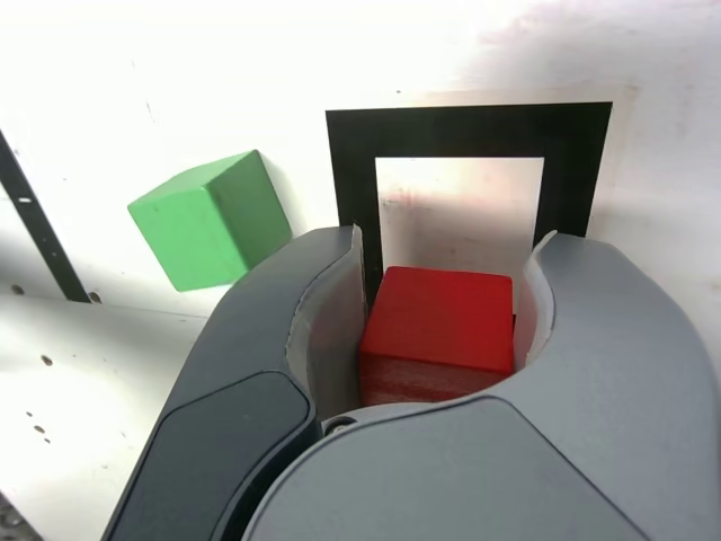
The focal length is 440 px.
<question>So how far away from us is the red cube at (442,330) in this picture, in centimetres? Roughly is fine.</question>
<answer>12 cm</answer>
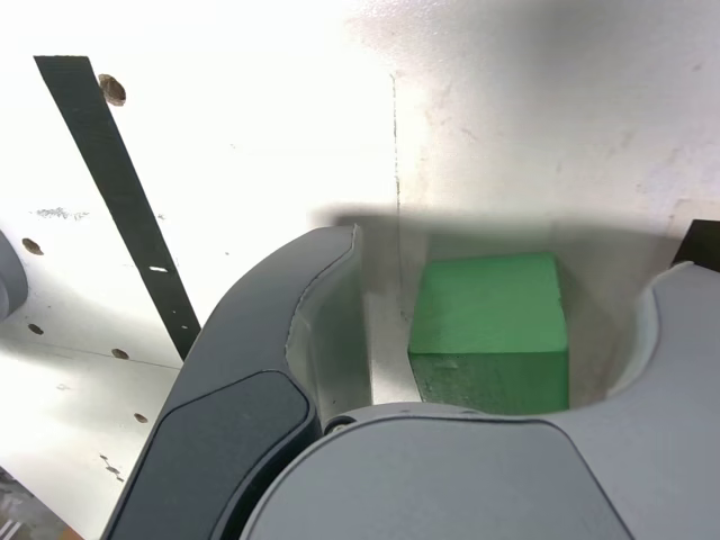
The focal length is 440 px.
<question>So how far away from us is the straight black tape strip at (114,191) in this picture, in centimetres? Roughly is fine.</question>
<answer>16 cm</answer>
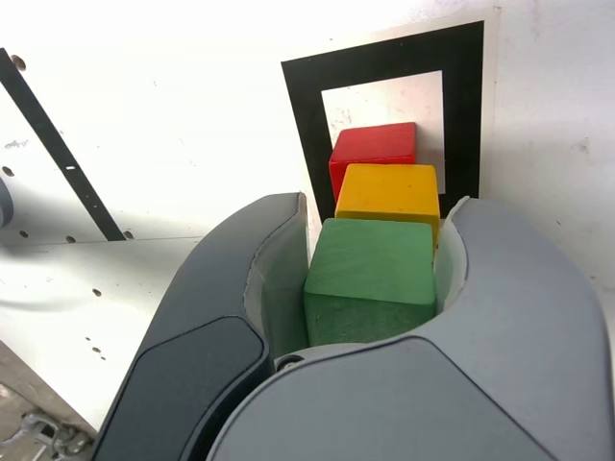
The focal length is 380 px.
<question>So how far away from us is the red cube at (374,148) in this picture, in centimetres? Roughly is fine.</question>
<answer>18 cm</answer>
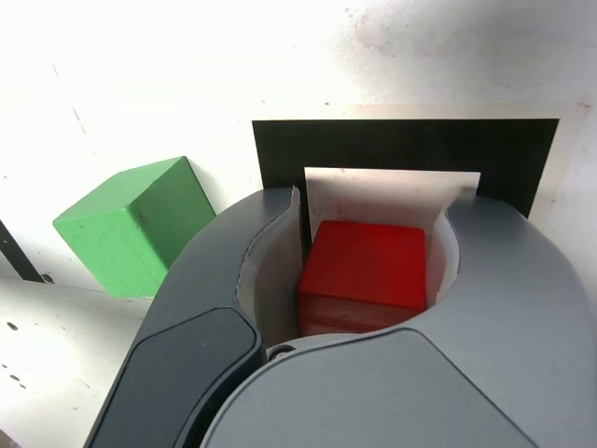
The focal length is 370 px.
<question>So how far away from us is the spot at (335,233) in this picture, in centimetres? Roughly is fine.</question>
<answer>14 cm</answer>
